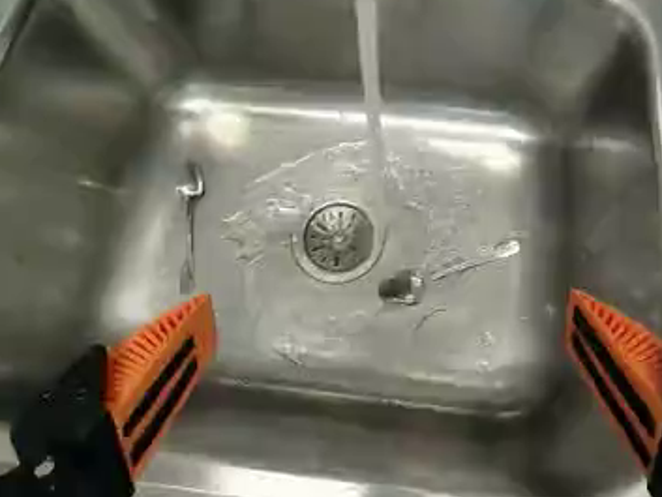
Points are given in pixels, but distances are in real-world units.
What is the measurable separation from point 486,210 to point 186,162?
376 millimetres

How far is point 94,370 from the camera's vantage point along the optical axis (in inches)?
5.48

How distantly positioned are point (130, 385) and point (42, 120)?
1.287 feet

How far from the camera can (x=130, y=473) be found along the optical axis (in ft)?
0.455

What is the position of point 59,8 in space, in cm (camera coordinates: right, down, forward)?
(-24.7, -22.0, 41.9)

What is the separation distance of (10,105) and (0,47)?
48 mm

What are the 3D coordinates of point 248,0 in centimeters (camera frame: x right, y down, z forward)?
(-8.5, -25.4, 44.9)

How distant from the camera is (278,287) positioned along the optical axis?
54.9 cm

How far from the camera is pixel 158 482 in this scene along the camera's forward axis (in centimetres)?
30.9

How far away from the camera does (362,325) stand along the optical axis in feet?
1.718

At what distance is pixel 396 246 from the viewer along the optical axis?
539mm

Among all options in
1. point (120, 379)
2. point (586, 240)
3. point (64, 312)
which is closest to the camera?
point (120, 379)

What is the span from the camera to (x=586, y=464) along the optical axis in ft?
1.053

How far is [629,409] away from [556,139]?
441 millimetres

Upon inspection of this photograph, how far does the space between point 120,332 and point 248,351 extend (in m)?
0.143

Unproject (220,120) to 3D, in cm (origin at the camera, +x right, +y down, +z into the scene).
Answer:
(-14.0, -16.3, 58.0)

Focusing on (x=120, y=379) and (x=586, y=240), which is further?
(x=586, y=240)

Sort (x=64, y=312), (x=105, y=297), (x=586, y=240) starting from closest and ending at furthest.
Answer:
(x=586, y=240)
(x=64, y=312)
(x=105, y=297)

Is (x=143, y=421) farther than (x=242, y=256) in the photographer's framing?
No

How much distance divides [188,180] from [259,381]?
0.254 metres

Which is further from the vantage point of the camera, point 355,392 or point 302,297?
point 302,297

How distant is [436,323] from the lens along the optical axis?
0.509 meters

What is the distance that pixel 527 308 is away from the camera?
19.26 inches
